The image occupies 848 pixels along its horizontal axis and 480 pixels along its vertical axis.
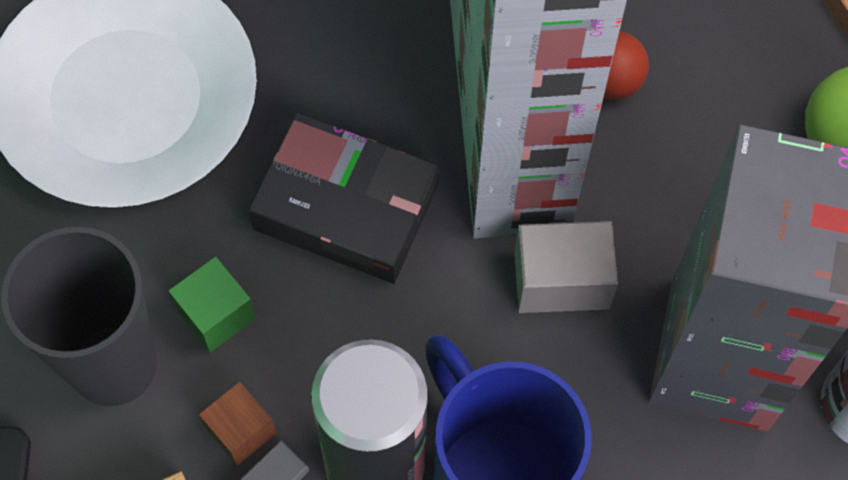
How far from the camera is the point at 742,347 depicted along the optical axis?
746 millimetres

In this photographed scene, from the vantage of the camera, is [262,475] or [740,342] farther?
[262,475]

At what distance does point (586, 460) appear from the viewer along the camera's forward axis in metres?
0.742

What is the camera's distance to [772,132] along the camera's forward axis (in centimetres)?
70.1

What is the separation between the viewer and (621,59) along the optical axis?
893 mm

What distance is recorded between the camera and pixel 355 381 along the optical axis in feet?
2.362

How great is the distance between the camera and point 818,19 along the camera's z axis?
3.112ft

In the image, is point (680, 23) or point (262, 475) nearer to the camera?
point (262, 475)

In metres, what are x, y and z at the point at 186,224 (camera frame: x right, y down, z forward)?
(-0.135, -0.009, 0.895)

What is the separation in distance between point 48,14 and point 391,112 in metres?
0.211

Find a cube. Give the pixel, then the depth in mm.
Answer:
(238, 423), 822 mm

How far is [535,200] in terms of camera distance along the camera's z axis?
0.849 m

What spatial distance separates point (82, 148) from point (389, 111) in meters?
0.179

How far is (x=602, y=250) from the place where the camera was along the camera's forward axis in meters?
0.845

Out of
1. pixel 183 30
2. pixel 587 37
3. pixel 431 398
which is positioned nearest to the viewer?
pixel 587 37

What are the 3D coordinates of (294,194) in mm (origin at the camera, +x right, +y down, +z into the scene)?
(-72, -25, 871)

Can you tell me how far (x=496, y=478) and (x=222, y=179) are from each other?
23.4 cm

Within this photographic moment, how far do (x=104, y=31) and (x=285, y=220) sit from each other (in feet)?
0.578

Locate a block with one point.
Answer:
(565, 267)
